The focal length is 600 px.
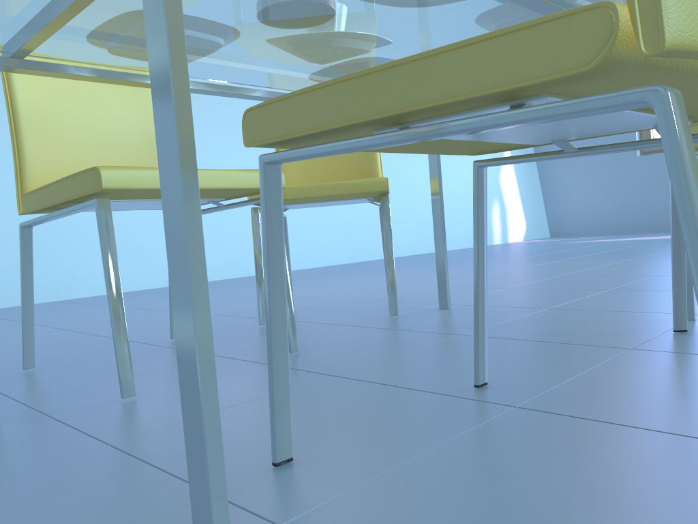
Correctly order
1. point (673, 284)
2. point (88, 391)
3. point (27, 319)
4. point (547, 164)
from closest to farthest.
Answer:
point (88, 391) < point (673, 284) < point (27, 319) < point (547, 164)

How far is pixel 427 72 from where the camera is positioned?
17.7 inches

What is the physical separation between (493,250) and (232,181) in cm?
381

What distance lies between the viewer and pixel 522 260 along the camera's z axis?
3.32m

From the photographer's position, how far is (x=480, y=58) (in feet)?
1.36

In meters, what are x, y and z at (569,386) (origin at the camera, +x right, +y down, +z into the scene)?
(0.31, 0.18, 0.86)

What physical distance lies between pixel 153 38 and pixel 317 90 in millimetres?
148

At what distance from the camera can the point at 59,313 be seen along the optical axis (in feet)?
8.12

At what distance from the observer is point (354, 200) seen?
180cm

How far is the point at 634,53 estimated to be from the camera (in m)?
0.37

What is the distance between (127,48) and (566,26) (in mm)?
844

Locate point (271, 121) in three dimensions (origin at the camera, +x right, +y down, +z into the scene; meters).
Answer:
(-0.08, -0.14, 0.59)

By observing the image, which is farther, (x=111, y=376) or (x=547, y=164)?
(x=547, y=164)

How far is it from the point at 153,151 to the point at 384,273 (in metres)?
1.89

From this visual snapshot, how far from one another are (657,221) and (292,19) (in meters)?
5.46

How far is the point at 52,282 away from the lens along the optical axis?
3.12 metres

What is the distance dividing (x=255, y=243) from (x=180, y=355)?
1214 millimetres

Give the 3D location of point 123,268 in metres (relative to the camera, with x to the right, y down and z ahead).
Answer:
(-1.25, 0.04, 3.36)

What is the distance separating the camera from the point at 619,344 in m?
1.09

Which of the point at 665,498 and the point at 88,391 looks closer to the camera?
the point at 665,498

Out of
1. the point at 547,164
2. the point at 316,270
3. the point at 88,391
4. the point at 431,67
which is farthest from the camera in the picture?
the point at 547,164

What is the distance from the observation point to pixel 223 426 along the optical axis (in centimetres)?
80

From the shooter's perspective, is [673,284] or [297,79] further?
[297,79]
